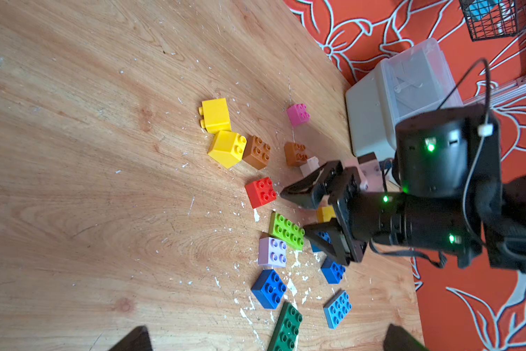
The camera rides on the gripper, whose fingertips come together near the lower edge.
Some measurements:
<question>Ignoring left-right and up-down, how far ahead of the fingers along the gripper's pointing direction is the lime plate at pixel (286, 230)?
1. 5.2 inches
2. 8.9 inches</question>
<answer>2.</answer>
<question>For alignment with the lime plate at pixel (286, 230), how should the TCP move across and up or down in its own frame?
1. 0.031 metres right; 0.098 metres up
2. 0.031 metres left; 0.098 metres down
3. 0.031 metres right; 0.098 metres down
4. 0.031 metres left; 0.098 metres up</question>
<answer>3.</answer>
